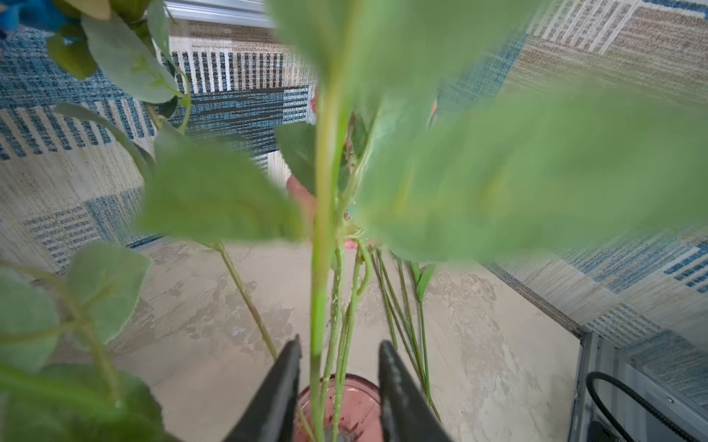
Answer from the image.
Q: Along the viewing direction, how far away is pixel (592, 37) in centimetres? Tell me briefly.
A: Somewhere near 41.5 centimeters.
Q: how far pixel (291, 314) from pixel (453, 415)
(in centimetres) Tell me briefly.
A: It comes to 30.0 centimeters.
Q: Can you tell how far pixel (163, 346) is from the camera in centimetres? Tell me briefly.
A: Its depth is about 37.5 centimeters.
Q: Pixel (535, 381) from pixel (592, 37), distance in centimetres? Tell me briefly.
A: Around 56.8 centimeters, point to point.
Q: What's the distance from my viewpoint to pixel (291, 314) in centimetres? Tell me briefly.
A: The camera is 44.7 centimeters from pixel (291, 314).
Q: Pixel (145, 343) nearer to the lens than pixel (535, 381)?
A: yes
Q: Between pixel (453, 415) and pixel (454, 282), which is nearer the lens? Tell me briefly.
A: Pixel (453, 415), by the look of it.
